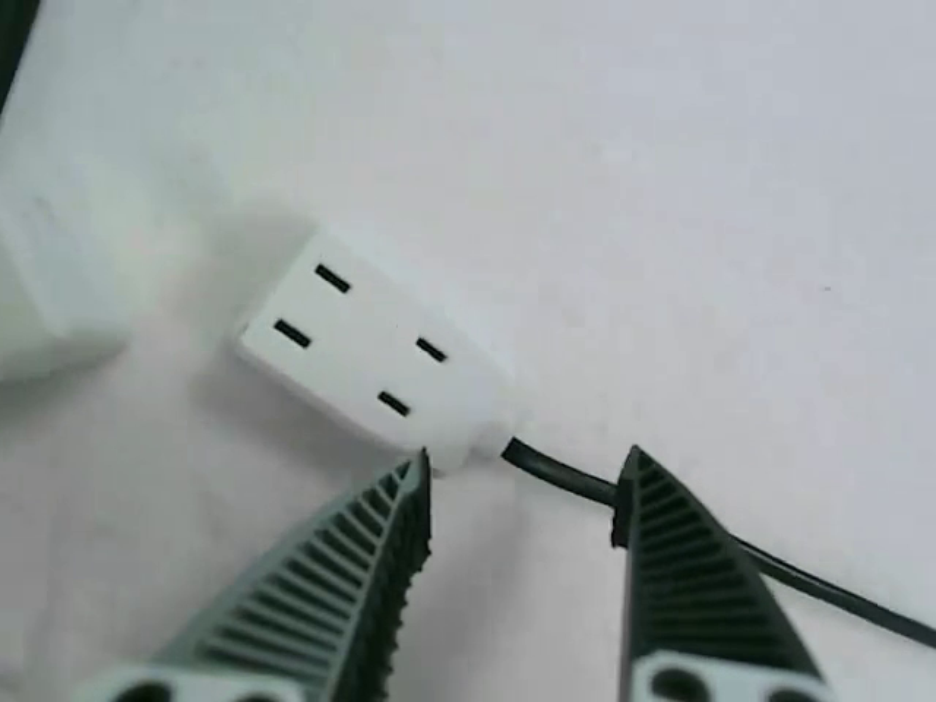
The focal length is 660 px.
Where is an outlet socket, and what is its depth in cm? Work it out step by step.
Location: (373, 351)
Edge pixels: (274, 285), (499, 453)
Apparent size = sqrt((499 - 274)^2 + (453 - 285)^2) = 281 px
Actual size ≈ 6.1 cm
Depth = focal length * actual size / apparent size = 660 * 6.1 / 281 = 14.3 cm
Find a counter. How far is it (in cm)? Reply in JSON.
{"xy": [658, 176], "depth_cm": 16.0}
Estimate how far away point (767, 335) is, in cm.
16.5
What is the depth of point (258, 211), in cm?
14.1
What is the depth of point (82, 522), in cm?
13.2
